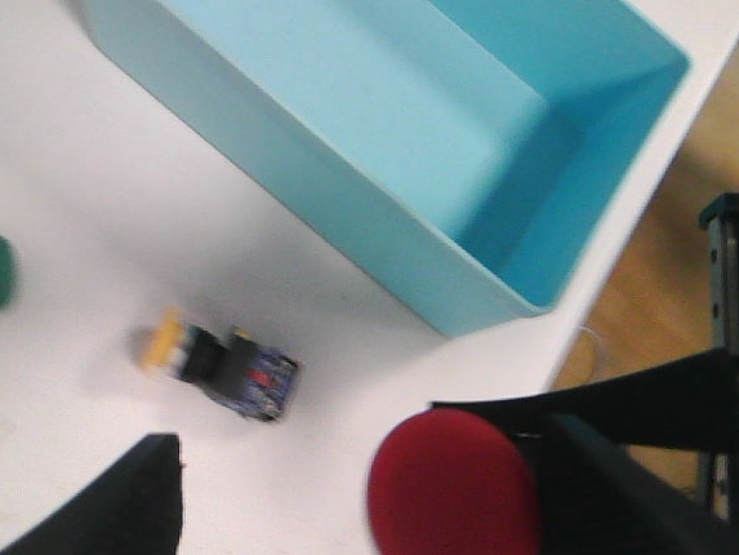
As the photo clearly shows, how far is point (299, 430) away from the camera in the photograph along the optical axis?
0.366 meters

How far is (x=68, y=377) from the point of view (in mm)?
341

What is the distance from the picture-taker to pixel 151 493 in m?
0.095

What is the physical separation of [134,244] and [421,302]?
17.4 cm

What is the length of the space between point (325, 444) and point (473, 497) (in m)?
0.263

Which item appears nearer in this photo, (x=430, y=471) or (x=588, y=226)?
(x=430, y=471)

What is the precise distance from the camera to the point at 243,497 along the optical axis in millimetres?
347

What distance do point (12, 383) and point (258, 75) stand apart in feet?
0.781

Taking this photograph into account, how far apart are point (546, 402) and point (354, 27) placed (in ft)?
1.174

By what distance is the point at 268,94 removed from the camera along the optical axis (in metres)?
0.312

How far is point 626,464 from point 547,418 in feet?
0.061

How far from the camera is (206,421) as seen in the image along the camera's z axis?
1.160ft

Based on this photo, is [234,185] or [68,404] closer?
[68,404]

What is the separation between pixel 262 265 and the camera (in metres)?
0.390

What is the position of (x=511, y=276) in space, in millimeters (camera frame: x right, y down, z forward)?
(92, 0, 408)

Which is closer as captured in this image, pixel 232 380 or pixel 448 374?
pixel 232 380

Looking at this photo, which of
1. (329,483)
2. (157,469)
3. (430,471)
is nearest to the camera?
(157,469)

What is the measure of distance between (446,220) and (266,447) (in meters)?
0.190

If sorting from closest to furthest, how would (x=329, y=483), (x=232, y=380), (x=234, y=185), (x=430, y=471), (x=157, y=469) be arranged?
(x=157, y=469) → (x=430, y=471) → (x=232, y=380) → (x=329, y=483) → (x=234, y=185)

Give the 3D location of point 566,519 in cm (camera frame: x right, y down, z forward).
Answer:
(3.0, 3.7, 9.8)

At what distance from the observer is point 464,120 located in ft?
1.528

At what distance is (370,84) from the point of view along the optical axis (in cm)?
44.9

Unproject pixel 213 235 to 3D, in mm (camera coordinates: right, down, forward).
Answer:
(-95, -26, 387)
